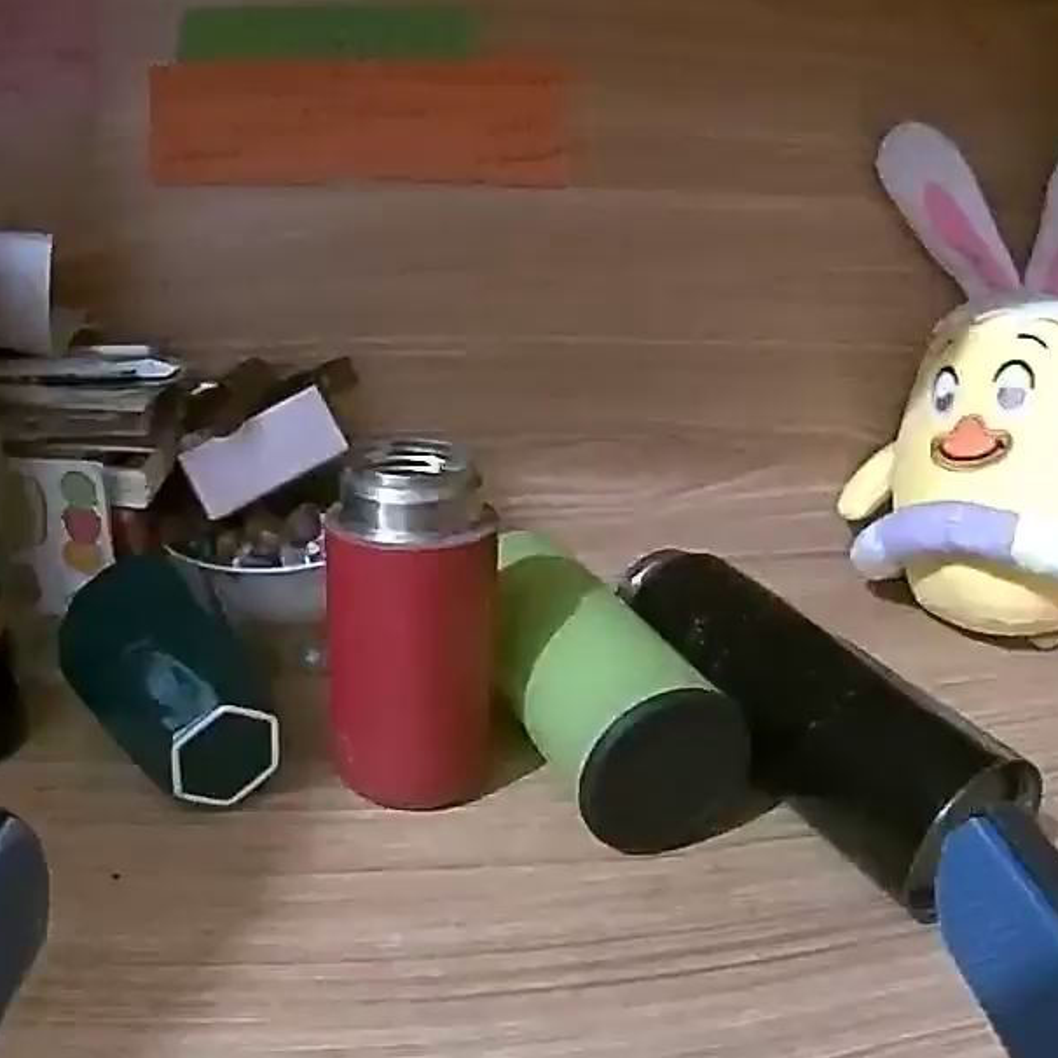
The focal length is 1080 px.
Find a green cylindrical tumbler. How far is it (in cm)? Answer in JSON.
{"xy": [645, 741], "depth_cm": 35.2}
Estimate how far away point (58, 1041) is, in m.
0.268
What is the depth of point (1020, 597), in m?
0.483
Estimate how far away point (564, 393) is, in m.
0.585
